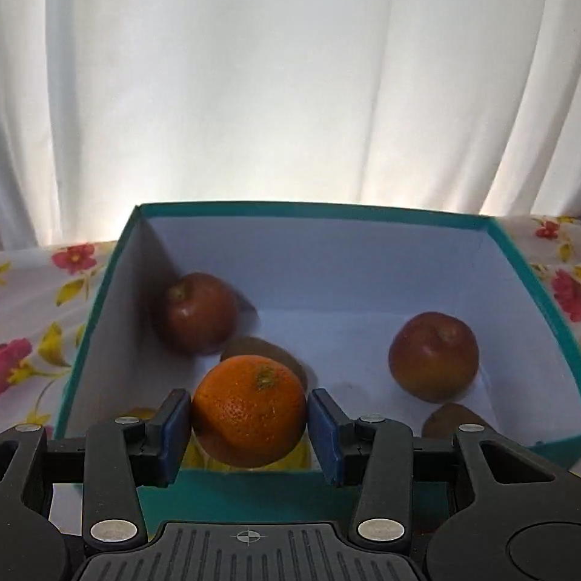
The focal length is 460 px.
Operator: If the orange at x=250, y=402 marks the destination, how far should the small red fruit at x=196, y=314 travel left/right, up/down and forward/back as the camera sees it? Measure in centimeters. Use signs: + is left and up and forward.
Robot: [-3.8, -1.4, -20.6]
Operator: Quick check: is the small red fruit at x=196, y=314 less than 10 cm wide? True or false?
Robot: True.
